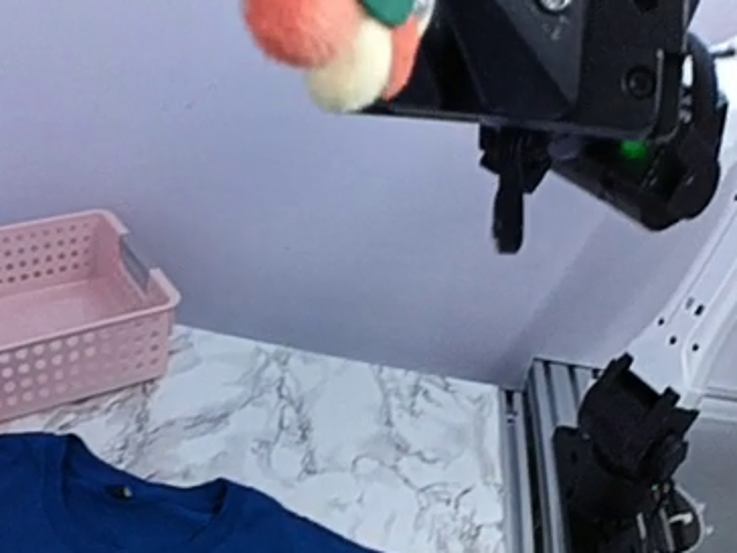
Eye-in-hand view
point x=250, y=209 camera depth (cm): 70.9
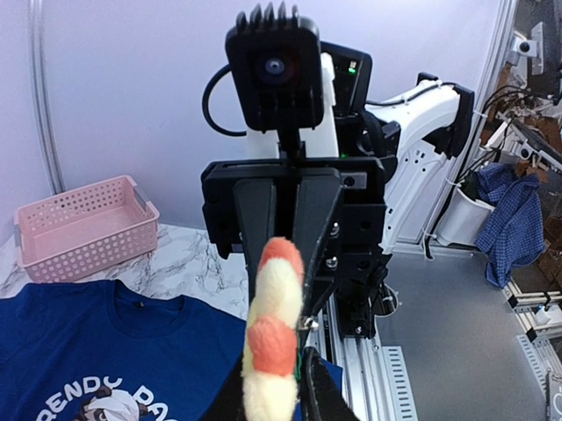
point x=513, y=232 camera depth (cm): 61.3
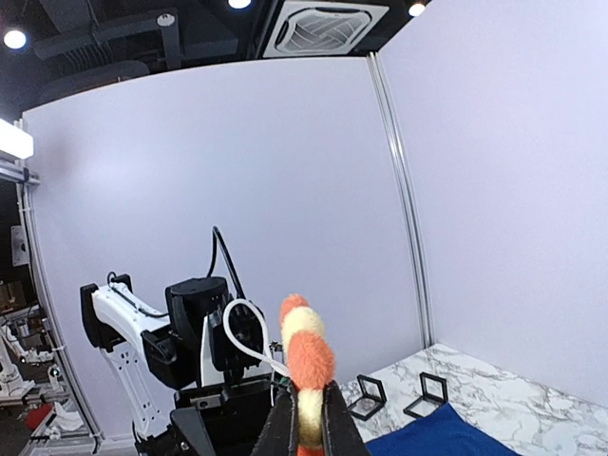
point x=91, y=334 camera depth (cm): 44.8
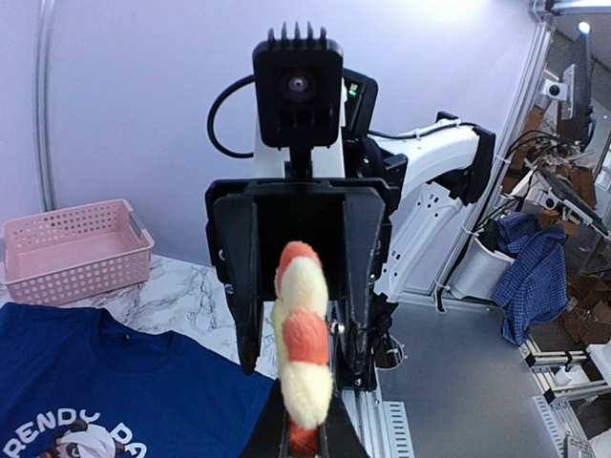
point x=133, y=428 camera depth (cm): 32.6
